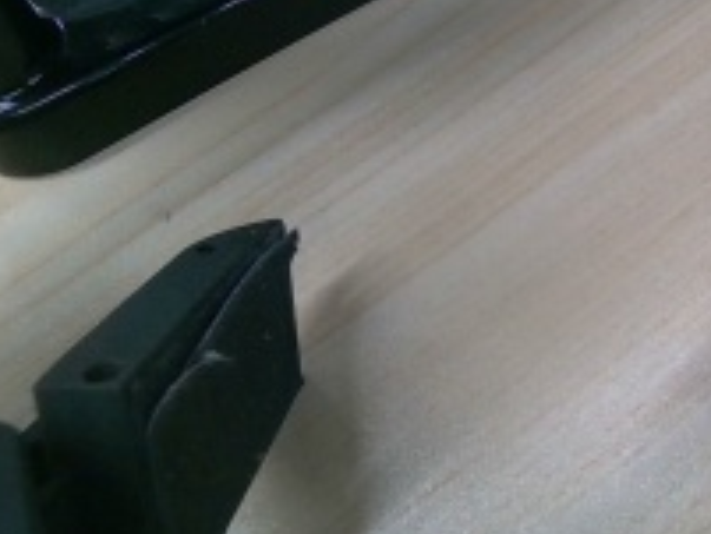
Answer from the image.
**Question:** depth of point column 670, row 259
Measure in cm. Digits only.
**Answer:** 10.4

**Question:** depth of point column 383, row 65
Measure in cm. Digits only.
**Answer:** 12.7

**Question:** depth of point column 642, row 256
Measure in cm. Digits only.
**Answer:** 10.5

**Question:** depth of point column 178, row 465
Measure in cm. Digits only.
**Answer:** 6.8

